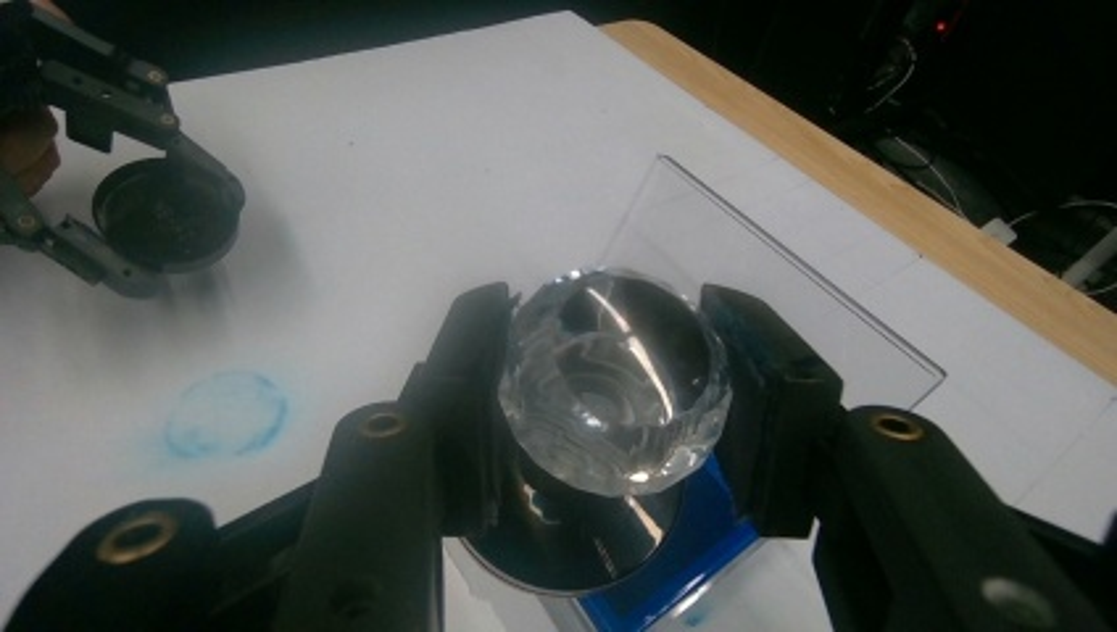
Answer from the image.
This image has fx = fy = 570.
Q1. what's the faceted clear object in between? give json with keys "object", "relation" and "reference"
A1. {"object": "faceted clear object", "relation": "between", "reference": "the two black gripper fingers"}

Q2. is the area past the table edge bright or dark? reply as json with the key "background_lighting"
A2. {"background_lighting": "dark"}

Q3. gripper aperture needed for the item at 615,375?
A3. 0.034 m

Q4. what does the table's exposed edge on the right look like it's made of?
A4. it looks like it's made of light-coloured wood.

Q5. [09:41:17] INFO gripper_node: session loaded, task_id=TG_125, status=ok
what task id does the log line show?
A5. TG_125

